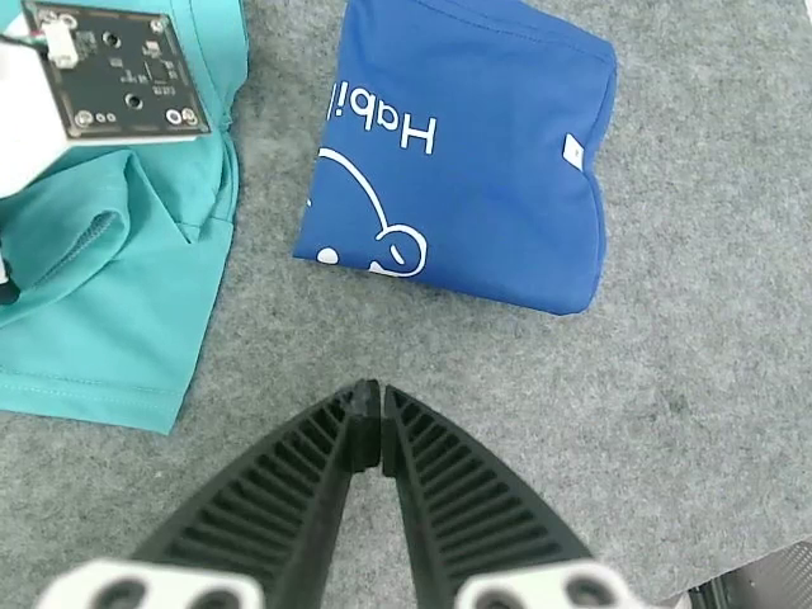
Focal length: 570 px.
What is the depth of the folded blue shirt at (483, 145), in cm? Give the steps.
Actual size ≈ 14.3 cm
Edges: (327, 112), (593, 169)
Size in pixels = √((593 - 327)² + (169 - 112)²) = 272 px
Depth = focal length × actual size / size in pixels = 570 × 14.3 / 272 = 30.0 cm
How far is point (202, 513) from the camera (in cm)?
8.9
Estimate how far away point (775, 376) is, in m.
0.365
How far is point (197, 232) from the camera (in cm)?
27.1
